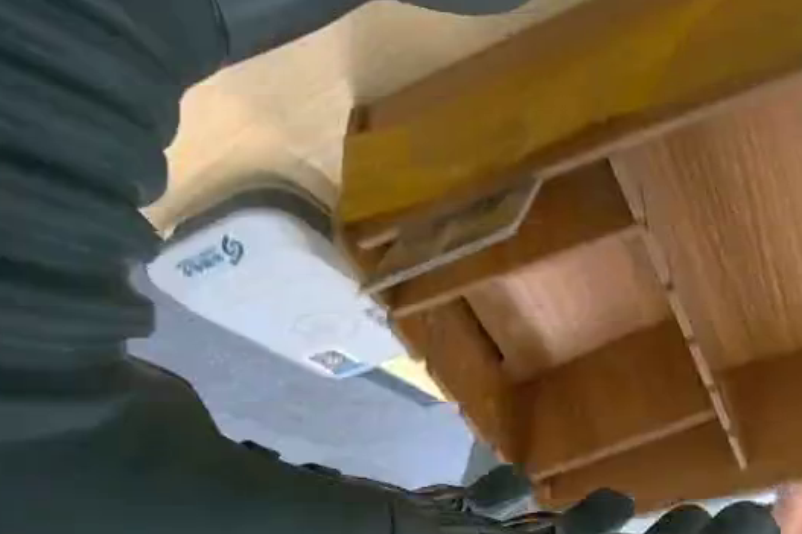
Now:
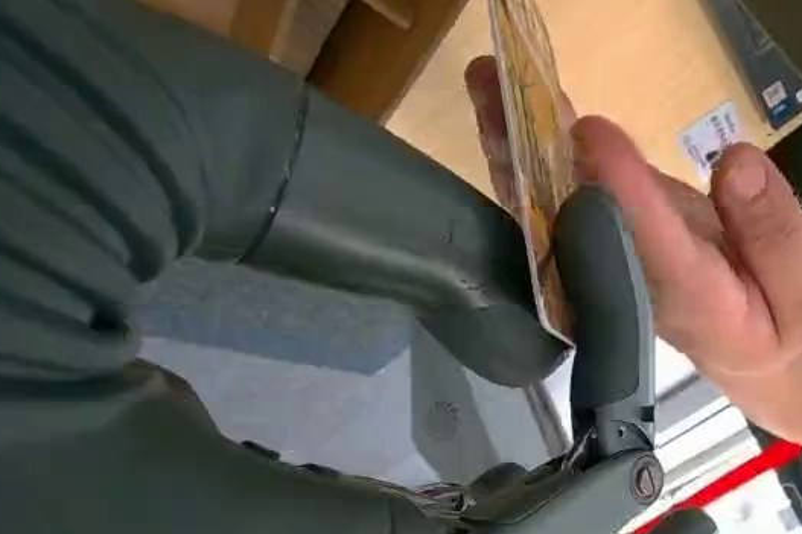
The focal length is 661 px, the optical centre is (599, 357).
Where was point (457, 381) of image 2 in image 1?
hidden
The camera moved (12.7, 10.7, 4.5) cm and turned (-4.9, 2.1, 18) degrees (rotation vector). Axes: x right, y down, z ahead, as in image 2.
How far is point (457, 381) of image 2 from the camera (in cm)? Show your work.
Match in image 1: hidden, so can't triangulate
Depth by eye ~ 138.2 cm
